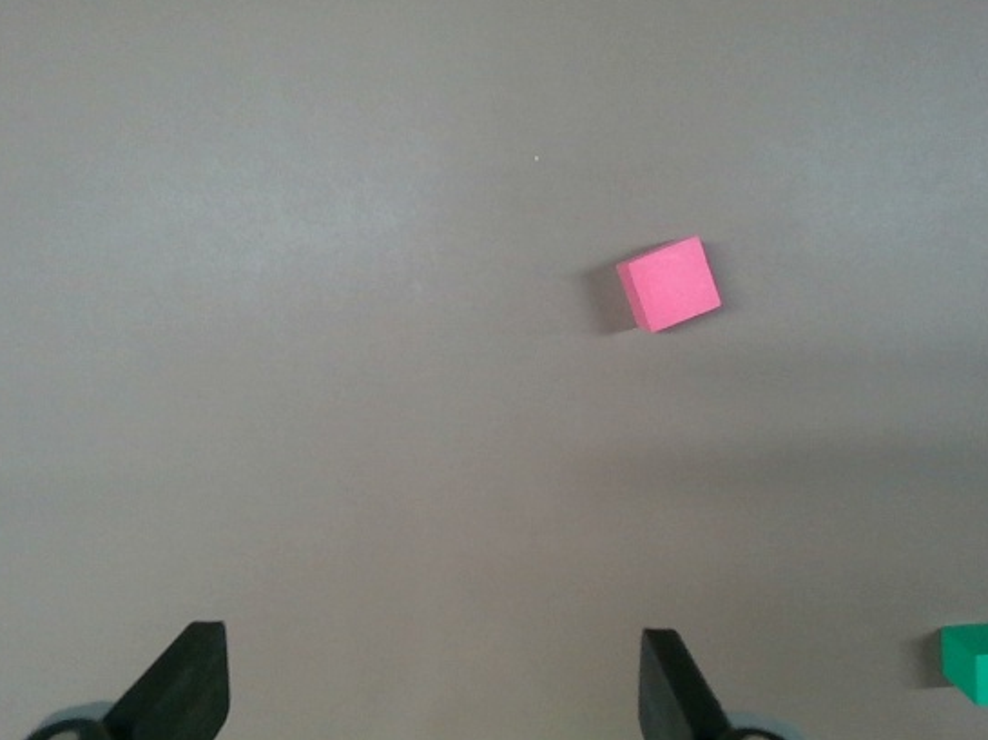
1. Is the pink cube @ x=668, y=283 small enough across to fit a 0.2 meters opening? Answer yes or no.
yes
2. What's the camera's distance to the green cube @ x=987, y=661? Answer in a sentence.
I'd estimate 0.612 meters.
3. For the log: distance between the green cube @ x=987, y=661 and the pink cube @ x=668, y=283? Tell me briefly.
About 0.441 meters, straight-line.
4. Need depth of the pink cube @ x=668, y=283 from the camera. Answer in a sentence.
It's roughly 0.556 meters from the lens.
